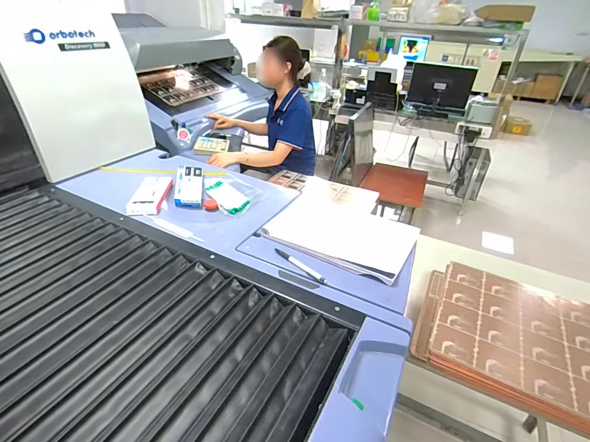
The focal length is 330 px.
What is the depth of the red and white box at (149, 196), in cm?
86.8
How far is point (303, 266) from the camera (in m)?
0.663
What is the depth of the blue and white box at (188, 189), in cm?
93.1
